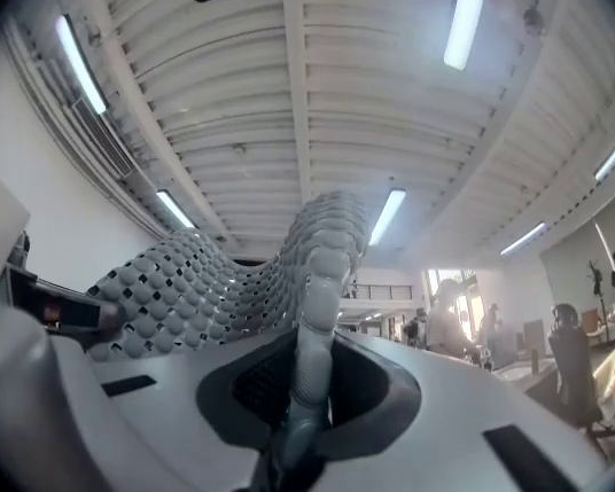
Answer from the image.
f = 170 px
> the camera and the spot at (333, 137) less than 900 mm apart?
No.
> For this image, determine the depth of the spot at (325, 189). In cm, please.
218.9 cm.
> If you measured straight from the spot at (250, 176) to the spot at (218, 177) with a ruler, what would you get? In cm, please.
47.1 cm.
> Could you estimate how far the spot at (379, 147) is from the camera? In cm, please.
156.1 cm.
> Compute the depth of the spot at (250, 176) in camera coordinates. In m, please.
2.085 m.
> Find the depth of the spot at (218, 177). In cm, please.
211.5 cm.
